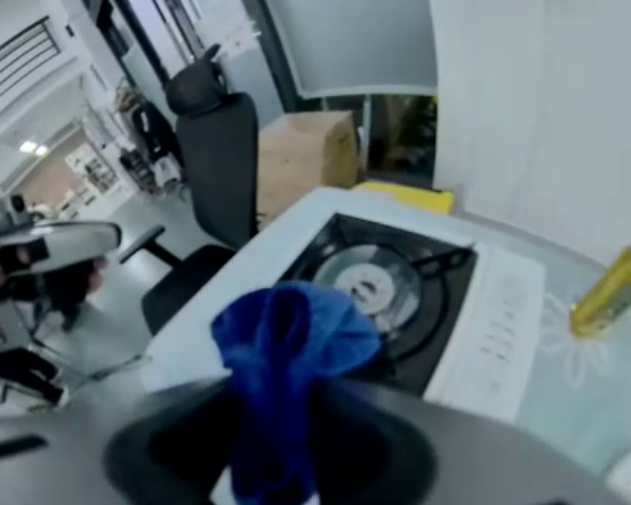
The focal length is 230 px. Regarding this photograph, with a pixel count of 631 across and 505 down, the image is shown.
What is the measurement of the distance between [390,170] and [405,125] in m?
0.369

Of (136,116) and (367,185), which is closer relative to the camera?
(367,185)

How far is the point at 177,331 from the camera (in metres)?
0.373

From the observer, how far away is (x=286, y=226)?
513 mm

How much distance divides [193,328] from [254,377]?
371 millimetres

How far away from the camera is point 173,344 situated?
0.356 m

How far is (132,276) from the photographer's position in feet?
5.885

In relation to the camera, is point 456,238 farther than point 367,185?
No

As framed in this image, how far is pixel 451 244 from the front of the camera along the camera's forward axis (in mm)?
282

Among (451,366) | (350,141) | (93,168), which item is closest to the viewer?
(451,366)

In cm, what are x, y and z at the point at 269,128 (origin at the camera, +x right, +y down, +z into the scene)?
(-24.7, -72.9, 124.5)

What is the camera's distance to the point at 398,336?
8.87 inches

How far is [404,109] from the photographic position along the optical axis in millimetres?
1501

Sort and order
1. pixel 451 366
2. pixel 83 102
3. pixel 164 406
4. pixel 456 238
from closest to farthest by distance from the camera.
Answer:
pixel 164 406 < pixel 451 366 < pixel 456 238 < pixel 83 102

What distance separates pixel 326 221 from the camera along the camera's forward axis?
366mm

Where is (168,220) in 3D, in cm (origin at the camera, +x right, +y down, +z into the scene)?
(-173.2, -40.5, 238.5)

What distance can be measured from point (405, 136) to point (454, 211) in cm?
119.2

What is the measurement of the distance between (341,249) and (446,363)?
0.186 metres

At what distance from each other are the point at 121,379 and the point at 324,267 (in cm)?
165.6

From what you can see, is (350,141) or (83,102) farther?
(83,102)

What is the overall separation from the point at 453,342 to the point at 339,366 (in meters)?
0.179

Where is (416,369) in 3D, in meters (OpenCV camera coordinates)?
(0.098, 0.108, 0.199)

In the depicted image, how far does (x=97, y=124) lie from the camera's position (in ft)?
8.334
